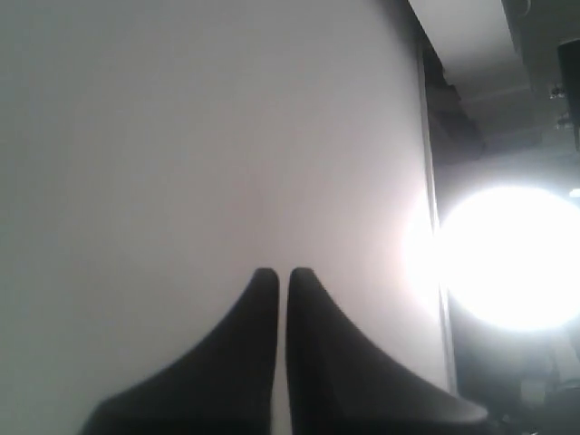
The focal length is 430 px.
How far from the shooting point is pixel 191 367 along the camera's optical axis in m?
0.07

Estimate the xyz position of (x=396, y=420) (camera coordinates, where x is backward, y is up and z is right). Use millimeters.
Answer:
(-51, -26, 13)

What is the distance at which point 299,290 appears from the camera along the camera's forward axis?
10.3cm

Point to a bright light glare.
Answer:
[507,257]

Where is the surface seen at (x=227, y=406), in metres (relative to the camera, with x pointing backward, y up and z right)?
(-0.055, -0.026, -0.007)

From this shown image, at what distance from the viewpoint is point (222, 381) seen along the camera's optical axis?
0.204 ft

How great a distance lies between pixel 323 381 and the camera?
0.07 m

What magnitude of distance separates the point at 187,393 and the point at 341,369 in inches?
0.90

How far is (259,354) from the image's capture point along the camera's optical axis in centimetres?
7.4

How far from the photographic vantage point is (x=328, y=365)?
0.07 meters

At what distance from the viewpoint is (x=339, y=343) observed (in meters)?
0.08

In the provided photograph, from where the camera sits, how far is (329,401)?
55 millimetres
